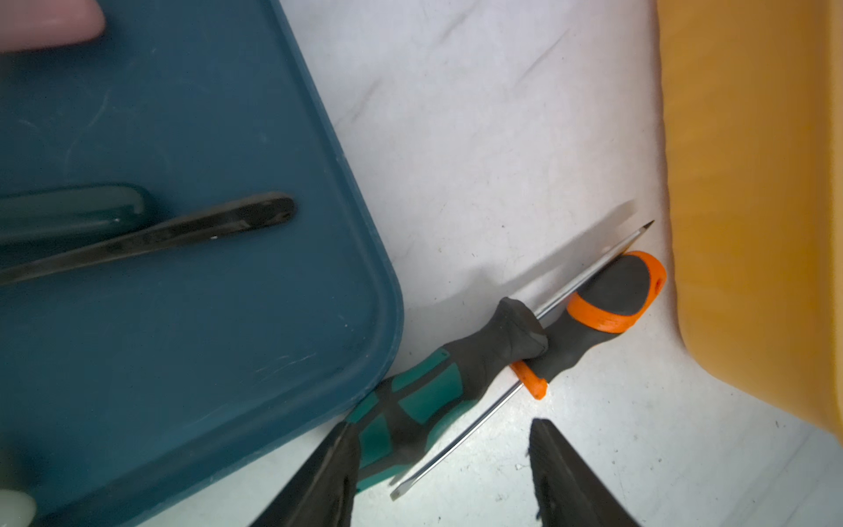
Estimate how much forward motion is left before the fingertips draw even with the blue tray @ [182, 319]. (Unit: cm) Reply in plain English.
The remaining forward travel before the fingers are even with the blue tray @ [182, 319] is 2.4 centimetres.
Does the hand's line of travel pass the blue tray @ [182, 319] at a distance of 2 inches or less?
nope
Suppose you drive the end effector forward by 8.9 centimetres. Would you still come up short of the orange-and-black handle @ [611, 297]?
nope
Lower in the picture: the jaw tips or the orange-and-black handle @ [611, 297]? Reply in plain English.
The jaw tips are lower in the picture.
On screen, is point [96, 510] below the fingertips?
Yep.
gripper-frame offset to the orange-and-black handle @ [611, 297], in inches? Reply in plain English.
In the gripper's own frame, the offset from the fingertips to the orange-and-black handle @ [611, 297] is 2.9 inches right, 0.8 inches up and 1.6 inches forward.
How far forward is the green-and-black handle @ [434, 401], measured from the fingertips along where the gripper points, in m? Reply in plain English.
Measured along the approach axis, the fingertips are short of the green-and-black handle @ [434, 401] by 0.011 metres.
